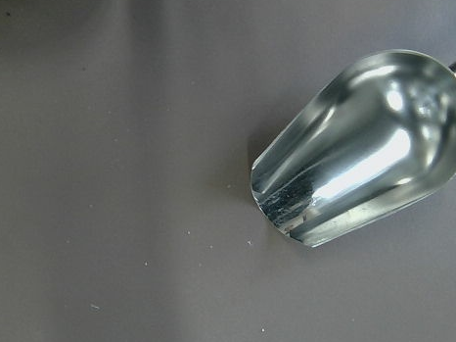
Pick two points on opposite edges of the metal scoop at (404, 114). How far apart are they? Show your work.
Physical span ≈ 9.6 cm
Opposite edges: (374, 54), (441, 187)
Apparent span = √((441 − 374)² + (187 − 54)²) = 149 px
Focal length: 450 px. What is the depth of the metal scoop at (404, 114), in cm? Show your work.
Depth = focal length × physical span ÷ apparent span = 450 × 9.6 ÷ 149 = 29.0 cm
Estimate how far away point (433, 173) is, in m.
0.294
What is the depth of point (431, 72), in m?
0.288
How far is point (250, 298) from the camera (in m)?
0.323
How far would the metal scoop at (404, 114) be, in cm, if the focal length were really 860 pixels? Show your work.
Depth = focal length × physical span ÷ apparent span = 860 × 9.6 ÷ 149 = 55.4 cm
